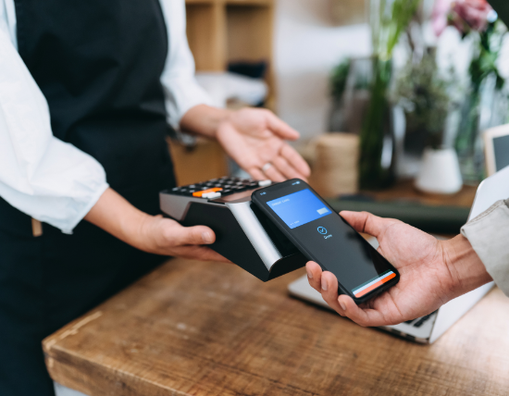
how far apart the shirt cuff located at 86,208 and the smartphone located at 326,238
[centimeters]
27.2 centimeters
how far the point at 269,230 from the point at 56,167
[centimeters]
25.0 centimeters
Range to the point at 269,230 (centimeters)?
58.1 centimeters
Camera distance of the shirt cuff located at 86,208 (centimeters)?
66.1 centimeters
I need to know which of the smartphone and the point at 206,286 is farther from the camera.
the point at 206,286
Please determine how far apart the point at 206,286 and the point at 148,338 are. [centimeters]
12.7 centimeters
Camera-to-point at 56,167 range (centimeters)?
64.7 centimeters
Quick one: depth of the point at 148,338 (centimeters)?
64.0 centimeters
